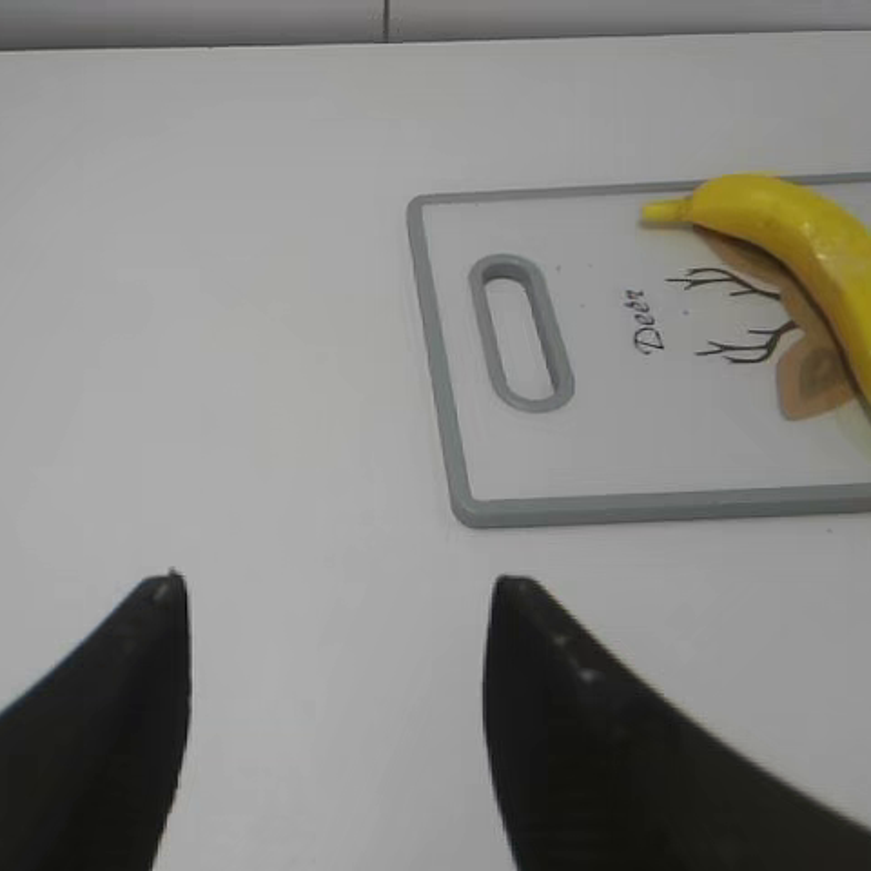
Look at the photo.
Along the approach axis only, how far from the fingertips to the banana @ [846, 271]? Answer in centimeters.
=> 33.1 centimeters
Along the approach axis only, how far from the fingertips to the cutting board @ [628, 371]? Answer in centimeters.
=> 31.9 centimeters
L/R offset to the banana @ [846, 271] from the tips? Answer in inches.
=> right by 9.9 inches
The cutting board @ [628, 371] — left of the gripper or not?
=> no
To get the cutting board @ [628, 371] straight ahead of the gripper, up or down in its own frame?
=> down
